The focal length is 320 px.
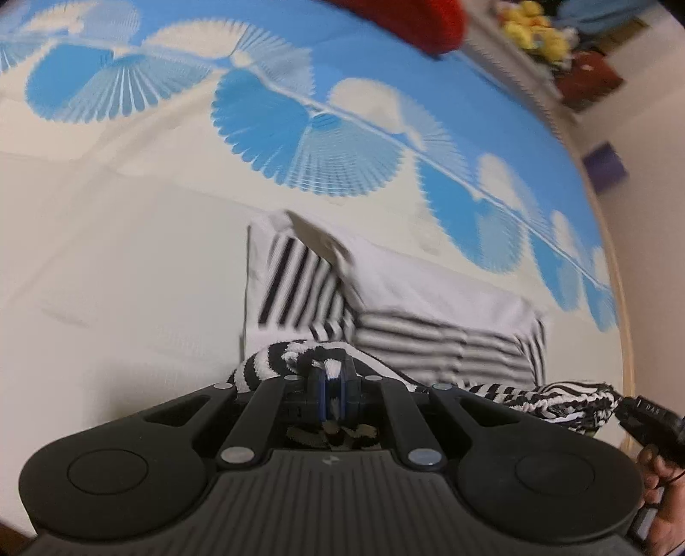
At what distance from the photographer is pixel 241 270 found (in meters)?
0.271

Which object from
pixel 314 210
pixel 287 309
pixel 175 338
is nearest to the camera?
pixel 175 338

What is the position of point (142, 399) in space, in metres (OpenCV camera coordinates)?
(-0.149, 0.088, 0.200)

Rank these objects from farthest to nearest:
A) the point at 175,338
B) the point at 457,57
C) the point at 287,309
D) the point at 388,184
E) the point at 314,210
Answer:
1. the point at 457,57
2. the point at 388,184
3. the point at 314,210
4. the point at 287,309
5. the point at 175,338

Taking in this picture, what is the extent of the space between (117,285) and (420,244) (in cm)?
33.7

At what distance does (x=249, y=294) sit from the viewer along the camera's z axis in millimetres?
269

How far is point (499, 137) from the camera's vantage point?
64.3 cm

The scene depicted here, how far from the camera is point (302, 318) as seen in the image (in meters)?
0.280

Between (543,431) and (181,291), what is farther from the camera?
(181,291)

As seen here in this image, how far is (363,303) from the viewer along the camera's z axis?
11.73 inches

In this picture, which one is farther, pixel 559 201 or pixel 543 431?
pixel 559 201

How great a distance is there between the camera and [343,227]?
1.109 feet

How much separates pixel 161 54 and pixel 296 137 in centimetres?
23.5

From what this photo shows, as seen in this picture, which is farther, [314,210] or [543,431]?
[314,210]

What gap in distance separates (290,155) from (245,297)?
0.175m

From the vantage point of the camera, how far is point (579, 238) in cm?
73.2

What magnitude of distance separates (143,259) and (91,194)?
8.9cm

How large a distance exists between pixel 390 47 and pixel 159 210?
2.029ft

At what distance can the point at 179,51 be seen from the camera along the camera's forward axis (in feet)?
0.991

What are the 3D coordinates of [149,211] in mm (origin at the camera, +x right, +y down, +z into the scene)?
(-168, -67, 243)

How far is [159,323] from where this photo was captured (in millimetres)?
225

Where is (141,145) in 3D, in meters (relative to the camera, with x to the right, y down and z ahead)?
(-0.196, -0.142, 0.252)

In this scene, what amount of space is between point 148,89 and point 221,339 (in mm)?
302
